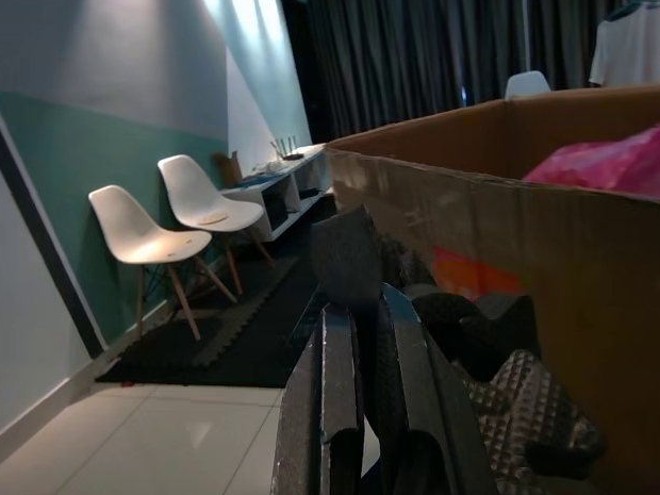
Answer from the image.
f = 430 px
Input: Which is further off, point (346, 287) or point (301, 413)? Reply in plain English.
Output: Comparing point (301, 413) and point (346, 287), the more distant object is point (346, 287).
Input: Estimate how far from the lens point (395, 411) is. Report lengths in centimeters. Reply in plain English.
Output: The estimated depth of point (395, 411) from the camera is 7.4 cm.
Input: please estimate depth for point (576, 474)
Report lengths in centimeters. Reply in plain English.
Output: Point (576, 474) is at a depth of 10.1 cm.
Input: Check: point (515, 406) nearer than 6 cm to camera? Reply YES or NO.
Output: NO.
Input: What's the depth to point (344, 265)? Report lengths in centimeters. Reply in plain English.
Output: The depth of point (344, 265) is 10.3 cm.
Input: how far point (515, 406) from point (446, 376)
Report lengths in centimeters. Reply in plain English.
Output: From point (515, 406) to point (446, 376) it is 4.1 cm.
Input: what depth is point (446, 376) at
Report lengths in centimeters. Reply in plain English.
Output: Point (446, 376) sits 7.7 cm from the camera.
